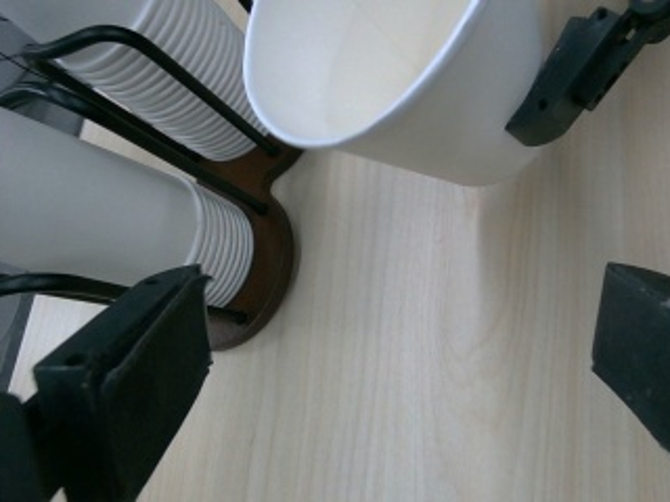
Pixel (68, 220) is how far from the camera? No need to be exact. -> ~182 millimeters
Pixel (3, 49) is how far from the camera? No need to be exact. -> ~1359 millimeters
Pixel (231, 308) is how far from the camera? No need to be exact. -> ~261 millimeters
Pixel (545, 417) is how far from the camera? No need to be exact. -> ~184 millimeters
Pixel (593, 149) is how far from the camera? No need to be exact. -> ~202 millimeters
